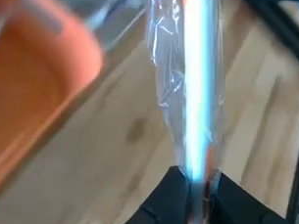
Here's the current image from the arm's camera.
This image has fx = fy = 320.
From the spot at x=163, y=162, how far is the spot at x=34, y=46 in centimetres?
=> 18.3 centimeters
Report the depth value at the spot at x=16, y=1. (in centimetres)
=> 28.6 centimeters
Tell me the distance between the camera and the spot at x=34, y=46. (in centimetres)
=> 31.1 centimeters
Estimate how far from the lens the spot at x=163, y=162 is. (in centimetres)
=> 36.8 centimeters
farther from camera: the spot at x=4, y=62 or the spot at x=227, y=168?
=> The spot at x=227, y=168
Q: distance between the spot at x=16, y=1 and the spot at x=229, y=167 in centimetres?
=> 31.5 centimeters
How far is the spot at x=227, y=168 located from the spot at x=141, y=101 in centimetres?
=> 14.9 centimeters
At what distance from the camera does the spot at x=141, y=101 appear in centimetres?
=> 39.0 centimeters
